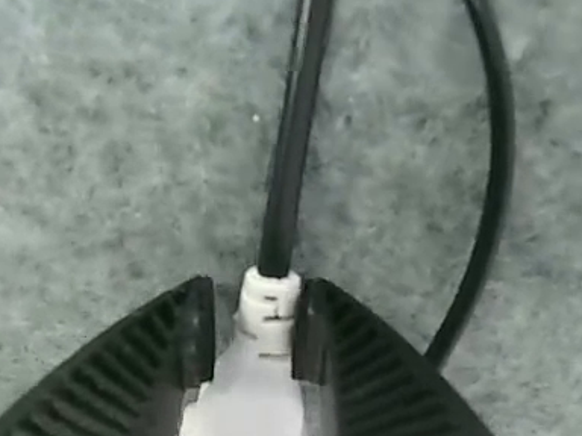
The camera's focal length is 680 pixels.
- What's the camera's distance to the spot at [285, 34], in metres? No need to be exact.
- About 0.11 metres.
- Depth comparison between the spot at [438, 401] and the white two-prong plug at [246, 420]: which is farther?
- The farther one is the white two-prong plug at [246, 420].
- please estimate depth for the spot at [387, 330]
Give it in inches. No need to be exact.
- Estimated at 4 inches.
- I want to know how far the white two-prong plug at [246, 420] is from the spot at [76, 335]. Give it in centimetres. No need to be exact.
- Roughly 4 centimetres.
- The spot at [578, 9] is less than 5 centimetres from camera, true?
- no
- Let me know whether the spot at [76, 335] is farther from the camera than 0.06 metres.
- yes
